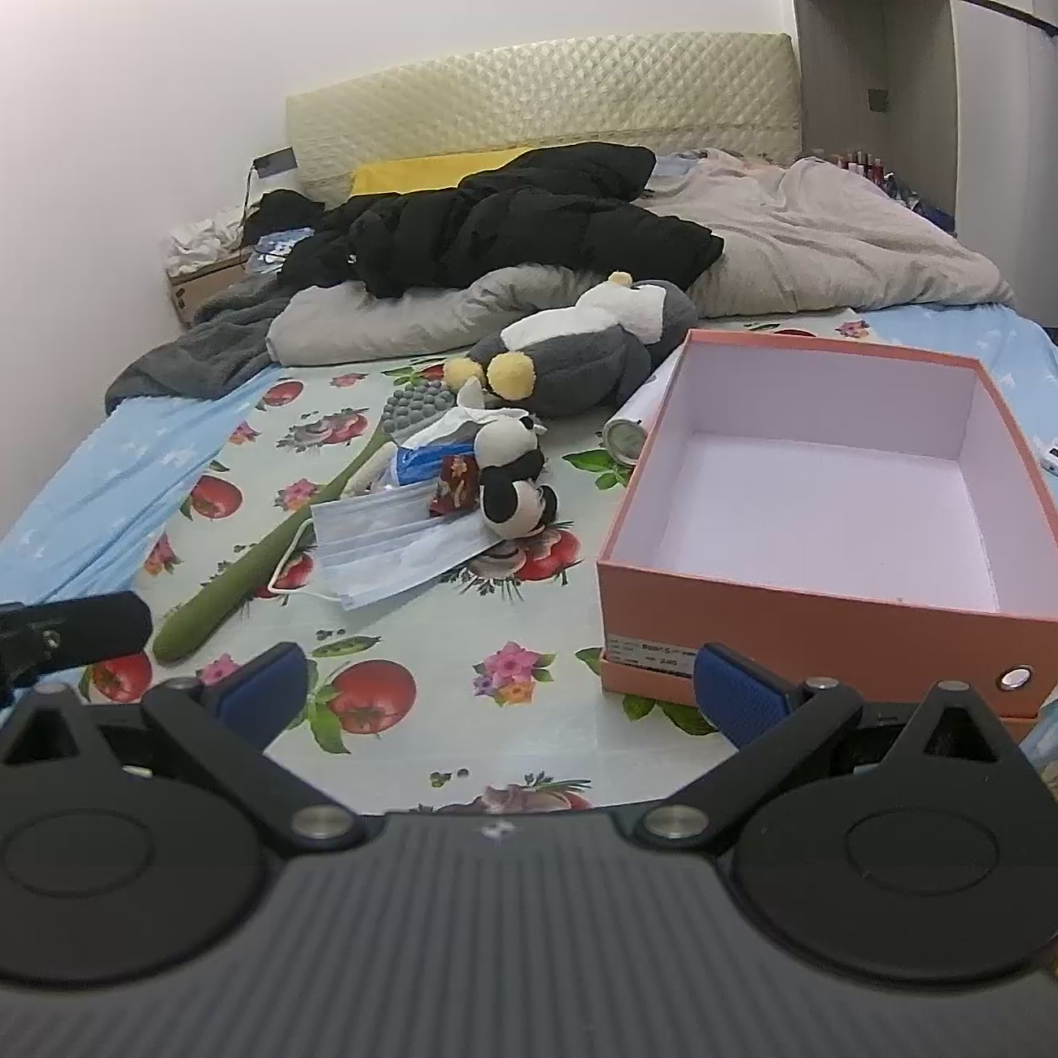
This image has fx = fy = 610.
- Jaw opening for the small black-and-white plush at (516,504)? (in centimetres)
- 5.9 centimetres
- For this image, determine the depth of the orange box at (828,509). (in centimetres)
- 48.3 centimetres
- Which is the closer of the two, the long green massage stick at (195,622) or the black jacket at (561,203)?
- the long green massage stick
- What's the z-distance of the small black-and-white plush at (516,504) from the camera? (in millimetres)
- 489 millimetres
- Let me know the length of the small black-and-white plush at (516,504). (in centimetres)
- 10.7 centimetres
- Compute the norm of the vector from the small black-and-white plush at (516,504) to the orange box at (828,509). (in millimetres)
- 279 millimetres
